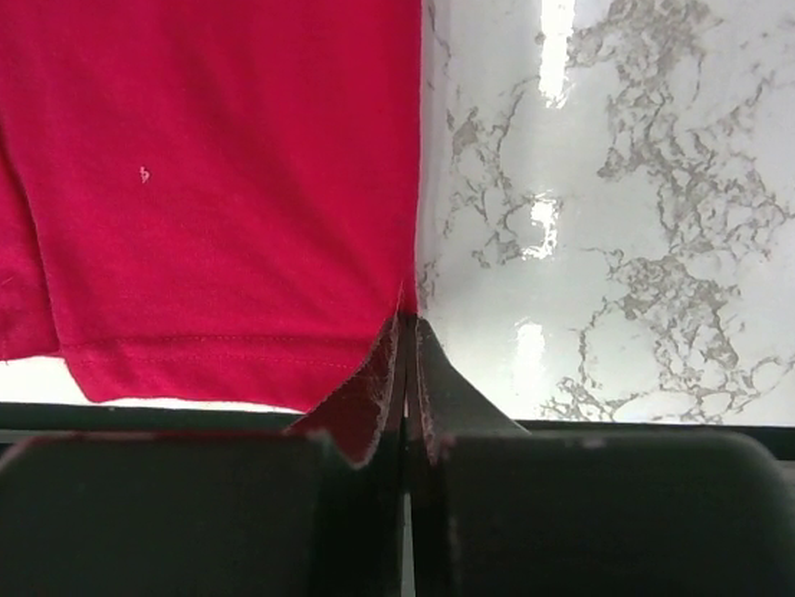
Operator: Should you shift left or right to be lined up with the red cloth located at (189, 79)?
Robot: left
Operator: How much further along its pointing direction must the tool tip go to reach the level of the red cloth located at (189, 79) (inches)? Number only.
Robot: 1.3
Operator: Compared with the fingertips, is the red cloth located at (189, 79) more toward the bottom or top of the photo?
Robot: top
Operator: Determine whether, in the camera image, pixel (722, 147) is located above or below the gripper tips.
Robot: above
